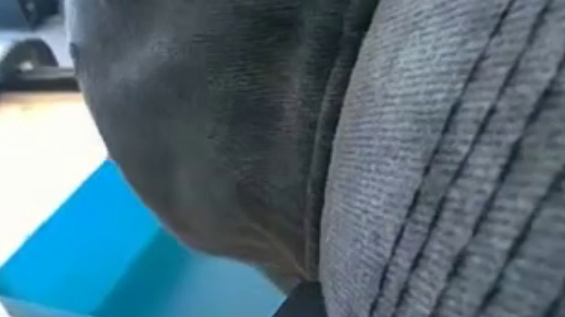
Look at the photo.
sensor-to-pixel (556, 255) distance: 5.2 cm.
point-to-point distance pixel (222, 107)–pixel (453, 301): 6.8 cm.
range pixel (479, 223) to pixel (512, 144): 0.9 cm.
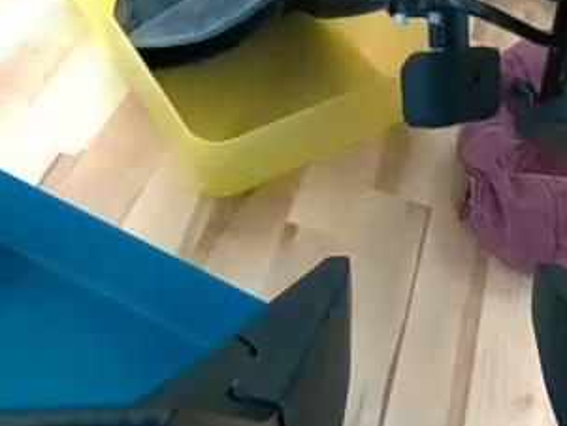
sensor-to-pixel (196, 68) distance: 45.1 cm.
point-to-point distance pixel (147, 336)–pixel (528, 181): 23.7 cm.
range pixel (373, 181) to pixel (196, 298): 14.7 cm.
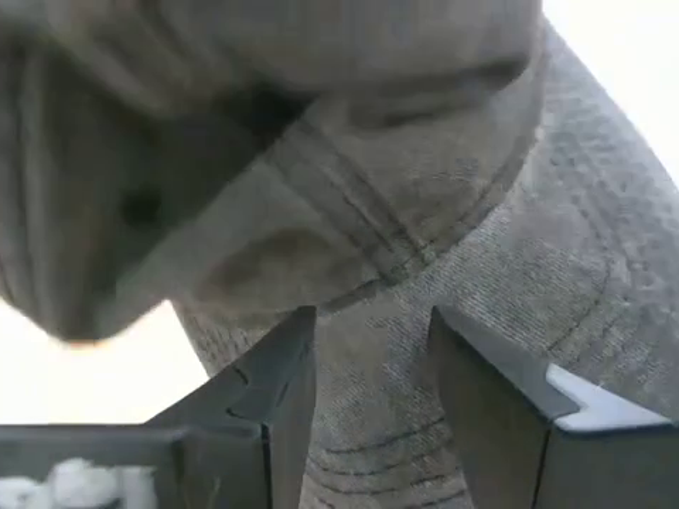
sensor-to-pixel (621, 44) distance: 15.1 cm.
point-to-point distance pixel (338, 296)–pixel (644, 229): 7.4 cm.
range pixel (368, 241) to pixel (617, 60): 11.2 cm.
